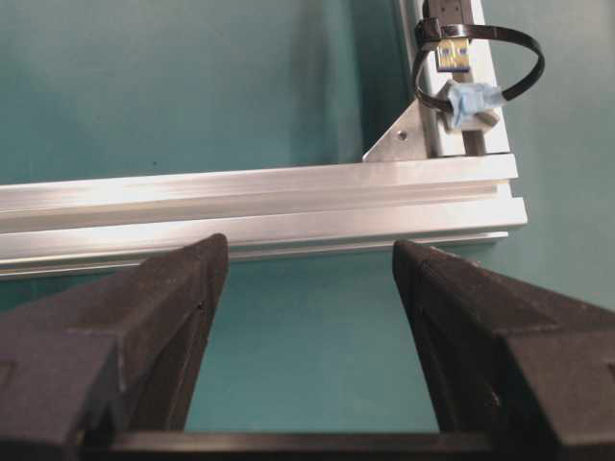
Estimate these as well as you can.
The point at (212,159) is 0.000 m above the work surface.
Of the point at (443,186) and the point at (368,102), the point at (368,102) is lower.
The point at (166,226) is 0.027 m above the work surface.
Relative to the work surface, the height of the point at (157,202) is 0.026 m.
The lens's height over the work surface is 0.249 m.
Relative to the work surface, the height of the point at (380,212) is 0.028 m.
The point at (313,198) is 0.026 m above the work surface.
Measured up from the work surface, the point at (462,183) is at 0.027 m.
